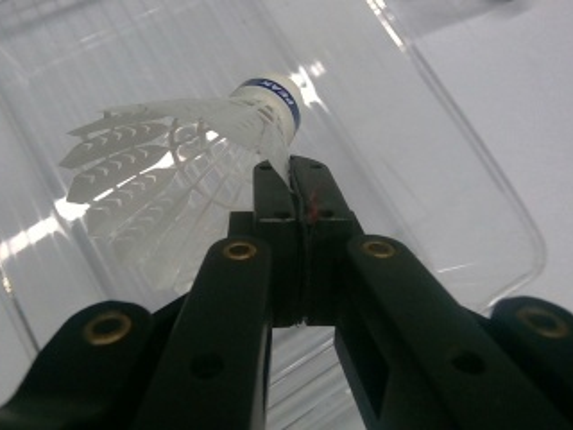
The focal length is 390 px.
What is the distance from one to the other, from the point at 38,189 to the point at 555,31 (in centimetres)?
31.8

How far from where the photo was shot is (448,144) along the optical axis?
0.23 metres

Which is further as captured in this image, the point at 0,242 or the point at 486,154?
the point at 486,154

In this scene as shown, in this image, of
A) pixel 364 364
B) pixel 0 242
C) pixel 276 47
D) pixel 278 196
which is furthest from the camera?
pixel 276 47

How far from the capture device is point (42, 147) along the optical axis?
0.19 meters

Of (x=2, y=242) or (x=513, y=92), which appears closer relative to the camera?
(x=2, y=242)

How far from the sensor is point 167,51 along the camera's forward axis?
0.697ft

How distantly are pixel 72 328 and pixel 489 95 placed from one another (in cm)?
25.1

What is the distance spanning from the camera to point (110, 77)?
0.20 metres

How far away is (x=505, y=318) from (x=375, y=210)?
15.0cm

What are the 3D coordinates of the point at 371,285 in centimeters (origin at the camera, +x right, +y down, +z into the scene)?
(1.5, 1.3, 7.0)

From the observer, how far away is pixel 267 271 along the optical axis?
0.07m

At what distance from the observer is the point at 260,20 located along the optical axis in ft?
0.74

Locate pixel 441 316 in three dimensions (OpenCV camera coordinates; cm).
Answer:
(2.5, 1.6, 6.3)

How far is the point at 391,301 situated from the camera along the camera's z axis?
6.6 cm

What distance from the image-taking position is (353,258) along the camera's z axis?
7.8 centimetres

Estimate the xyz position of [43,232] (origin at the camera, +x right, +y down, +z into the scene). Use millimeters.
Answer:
(-121, 8, 186)

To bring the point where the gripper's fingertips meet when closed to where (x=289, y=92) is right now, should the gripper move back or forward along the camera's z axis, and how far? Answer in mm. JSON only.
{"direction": "forward", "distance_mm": 40}

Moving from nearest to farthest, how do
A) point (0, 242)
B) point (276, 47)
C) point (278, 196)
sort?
point (278, 196), point (0, 242), point (276, 47)

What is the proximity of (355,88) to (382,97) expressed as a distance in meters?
0.02

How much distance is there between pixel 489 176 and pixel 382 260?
18.0 centimetres

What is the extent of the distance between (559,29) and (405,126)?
126 millimetres

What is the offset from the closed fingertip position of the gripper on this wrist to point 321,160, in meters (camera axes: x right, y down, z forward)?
(0.020, -0.025, 0.106)

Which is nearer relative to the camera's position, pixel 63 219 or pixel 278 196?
pixel 278 196

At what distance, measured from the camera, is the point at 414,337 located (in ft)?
0.19

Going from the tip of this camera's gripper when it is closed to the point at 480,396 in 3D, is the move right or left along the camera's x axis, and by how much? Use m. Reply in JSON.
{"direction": "right", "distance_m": 0.025}

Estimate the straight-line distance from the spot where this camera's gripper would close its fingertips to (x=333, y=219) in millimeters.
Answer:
22
